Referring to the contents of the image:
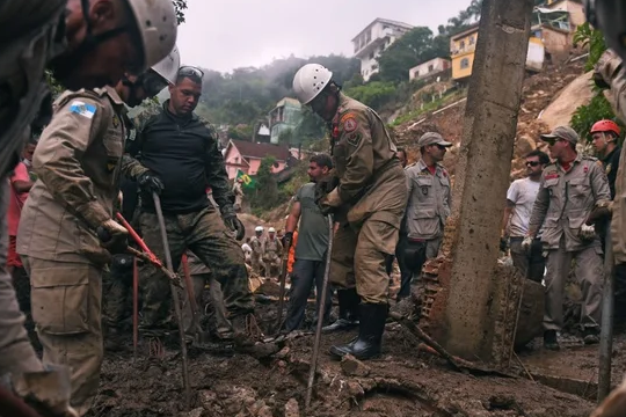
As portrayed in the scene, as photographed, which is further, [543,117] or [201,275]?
[543,117]

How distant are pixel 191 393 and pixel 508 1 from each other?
144 inches

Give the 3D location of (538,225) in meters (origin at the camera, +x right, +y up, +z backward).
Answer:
(2.30, -0.17, -6.23)

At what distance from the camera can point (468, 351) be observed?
4564mm

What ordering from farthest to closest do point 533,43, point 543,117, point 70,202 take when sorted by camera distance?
point 533,43 > point 543,117 > point 70,202

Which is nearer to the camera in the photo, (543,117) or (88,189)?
(88,189)

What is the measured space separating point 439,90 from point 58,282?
3814cm

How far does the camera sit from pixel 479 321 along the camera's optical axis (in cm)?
459

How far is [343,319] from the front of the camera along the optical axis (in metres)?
6.01

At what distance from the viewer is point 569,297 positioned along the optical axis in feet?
23.4

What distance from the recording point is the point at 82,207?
3.27 m

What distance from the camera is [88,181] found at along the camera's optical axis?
3306 millimetres

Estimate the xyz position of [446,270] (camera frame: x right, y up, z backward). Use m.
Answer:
(1.00, -0.47, -4.62)

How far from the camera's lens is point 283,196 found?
1364 inches

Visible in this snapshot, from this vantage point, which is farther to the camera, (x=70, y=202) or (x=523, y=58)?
(x=523, y=58)

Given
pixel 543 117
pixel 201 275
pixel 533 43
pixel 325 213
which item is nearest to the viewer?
pixel 325 213

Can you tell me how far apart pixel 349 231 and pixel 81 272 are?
2.38 meters

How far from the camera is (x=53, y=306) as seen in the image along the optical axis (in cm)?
322

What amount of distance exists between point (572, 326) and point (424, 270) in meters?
2.67

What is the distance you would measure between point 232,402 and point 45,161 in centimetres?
178

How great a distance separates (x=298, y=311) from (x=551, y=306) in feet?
7.88

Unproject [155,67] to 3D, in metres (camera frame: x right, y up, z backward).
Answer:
(-1.05, 0.95, -4.35)

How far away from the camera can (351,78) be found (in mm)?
74829
